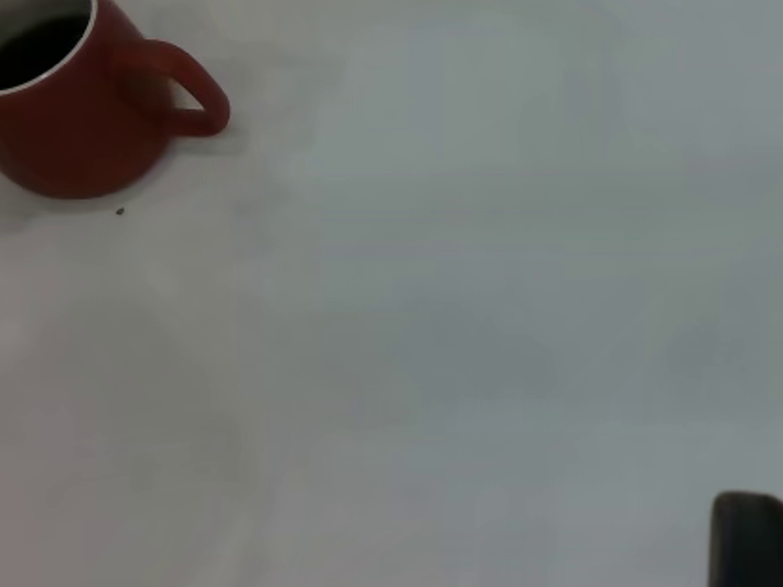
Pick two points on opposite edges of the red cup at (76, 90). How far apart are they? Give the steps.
Physical size ≈ 9.8 cm
Edge pixels: (11, 177), (129, 21)
Size in pixels = √((129 − 11)² + (177 − 21)²) = 196 px
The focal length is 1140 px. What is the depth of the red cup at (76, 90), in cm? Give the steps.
Distance = focal length × physical size / size in pixels = 1140 × 9.8 / 196 = 57.0 cm
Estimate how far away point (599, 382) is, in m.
0.522
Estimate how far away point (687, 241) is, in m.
0.557
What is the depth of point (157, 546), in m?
0.494
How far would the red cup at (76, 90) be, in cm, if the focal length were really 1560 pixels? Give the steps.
Distance = focal length × physical size / size in pixels = 1560 × 9.8 / 196 = 78.0 cm
